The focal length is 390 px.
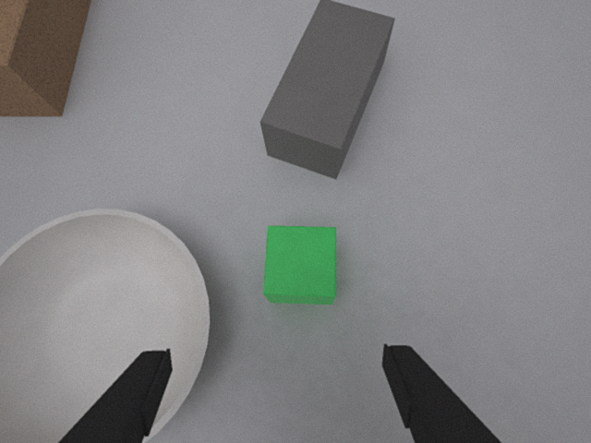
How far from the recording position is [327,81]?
207 mm

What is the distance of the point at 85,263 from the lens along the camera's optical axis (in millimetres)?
208

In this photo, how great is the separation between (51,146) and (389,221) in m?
0.21

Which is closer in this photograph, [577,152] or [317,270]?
[317,270]

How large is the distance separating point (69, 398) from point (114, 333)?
34mm

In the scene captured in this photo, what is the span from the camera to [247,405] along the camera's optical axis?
0.19m

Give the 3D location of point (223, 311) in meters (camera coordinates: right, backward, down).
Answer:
(-0.038, -0.207, 0.048)

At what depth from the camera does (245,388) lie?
0.640 feet

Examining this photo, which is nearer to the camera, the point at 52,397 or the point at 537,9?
the point at 52,397

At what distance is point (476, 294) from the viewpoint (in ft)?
0.67

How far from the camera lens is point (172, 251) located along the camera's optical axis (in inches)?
7.73

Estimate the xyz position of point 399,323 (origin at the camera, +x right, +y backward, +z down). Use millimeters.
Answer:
(54, -202, 53)

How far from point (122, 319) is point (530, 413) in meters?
0.21

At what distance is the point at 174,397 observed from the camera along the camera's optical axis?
0.17 meters

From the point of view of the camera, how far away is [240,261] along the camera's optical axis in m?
0.22

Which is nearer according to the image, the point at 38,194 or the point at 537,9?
the point at 38,194

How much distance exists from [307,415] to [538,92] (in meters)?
0.23
